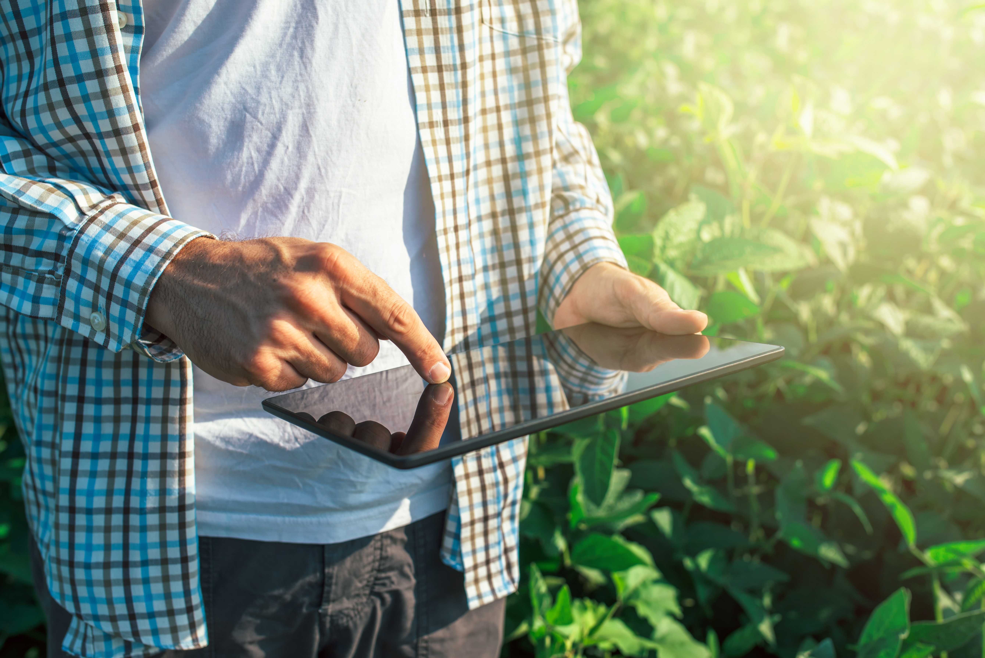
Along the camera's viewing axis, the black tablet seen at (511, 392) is 52 centimetres out.
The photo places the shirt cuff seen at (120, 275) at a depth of 46 centimetres.
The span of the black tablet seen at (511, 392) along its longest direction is 29 centimetres.
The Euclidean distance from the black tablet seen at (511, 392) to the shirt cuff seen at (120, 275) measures 22 centimetres.
